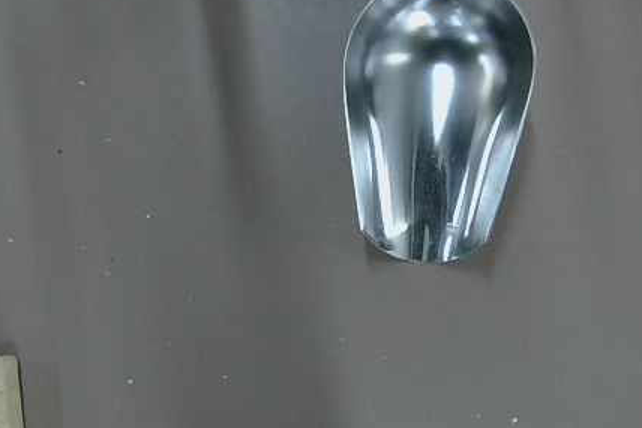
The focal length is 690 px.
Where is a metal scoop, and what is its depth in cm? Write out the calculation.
Pixel: (437, 116)
Edges: (344, 84), (533, 84)
Apparent size = 533 − 344 = 189 px
Real size ≈ 9.6 cm
Depth = focal length × real size ÷ apparent size = 690 × 9.6 ÷ 189 = 35.0 cm
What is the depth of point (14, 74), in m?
0.421
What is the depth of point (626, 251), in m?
0.373
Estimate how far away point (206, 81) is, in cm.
40.7
